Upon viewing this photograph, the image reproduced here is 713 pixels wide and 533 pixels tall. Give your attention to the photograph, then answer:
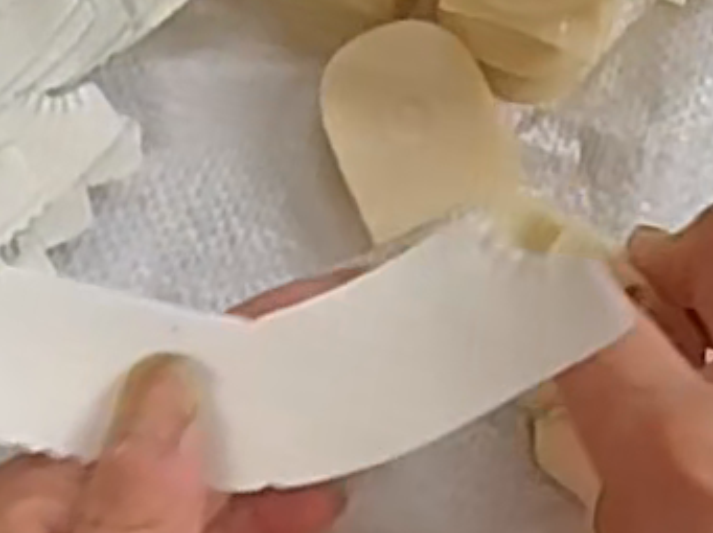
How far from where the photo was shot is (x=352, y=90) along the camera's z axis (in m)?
0.30

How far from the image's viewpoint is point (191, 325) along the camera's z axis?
210 millimetres

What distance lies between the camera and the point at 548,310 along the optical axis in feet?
0.67

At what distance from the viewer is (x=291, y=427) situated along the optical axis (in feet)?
0.71

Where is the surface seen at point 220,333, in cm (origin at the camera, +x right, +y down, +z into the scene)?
(-2.2, 1.1, 21.1)

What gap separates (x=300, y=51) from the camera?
1.049 feet

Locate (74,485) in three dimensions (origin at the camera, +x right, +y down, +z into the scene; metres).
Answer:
(-0.046, 0.036, 0.211)

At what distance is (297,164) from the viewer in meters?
0.31

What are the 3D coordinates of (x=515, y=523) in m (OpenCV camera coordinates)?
(0.034, 0.055, 0.286)

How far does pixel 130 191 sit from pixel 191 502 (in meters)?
0.12

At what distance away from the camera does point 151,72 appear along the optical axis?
1.017 feet

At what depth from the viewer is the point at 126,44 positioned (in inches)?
11.64

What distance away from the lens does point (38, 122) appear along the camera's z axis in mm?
288

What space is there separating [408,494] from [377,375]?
76 mm
